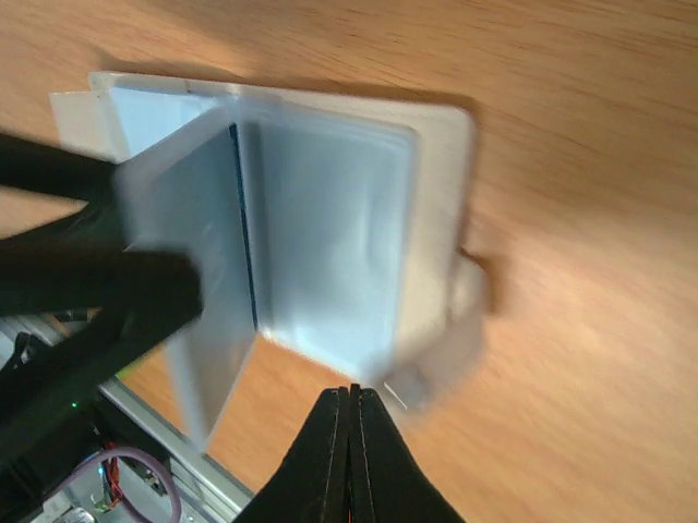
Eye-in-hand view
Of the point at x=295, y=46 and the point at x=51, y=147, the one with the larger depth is the point at x=295, y=46.
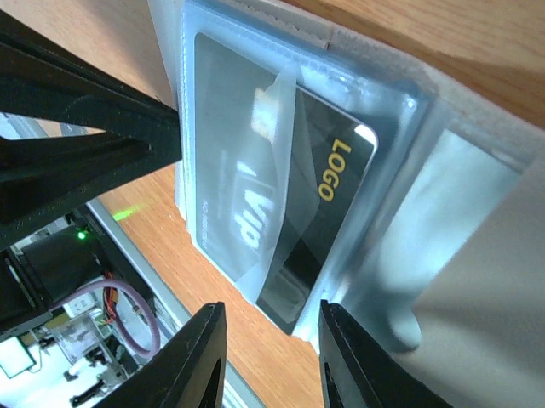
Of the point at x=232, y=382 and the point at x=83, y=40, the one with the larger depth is the point at x=232, y=382.
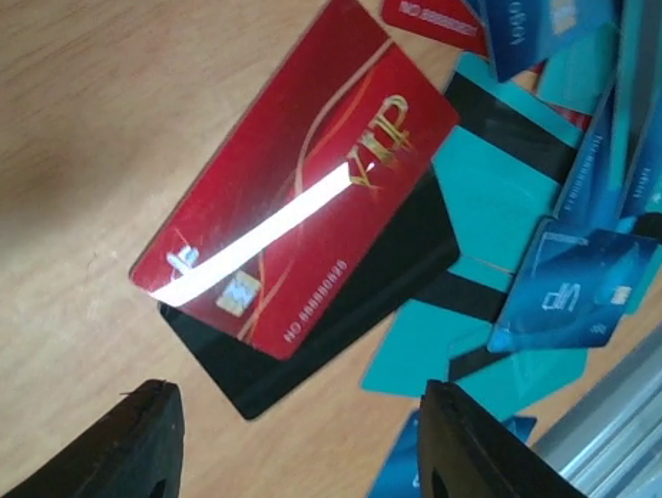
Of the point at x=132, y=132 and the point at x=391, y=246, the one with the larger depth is the point at x=391, y=246.
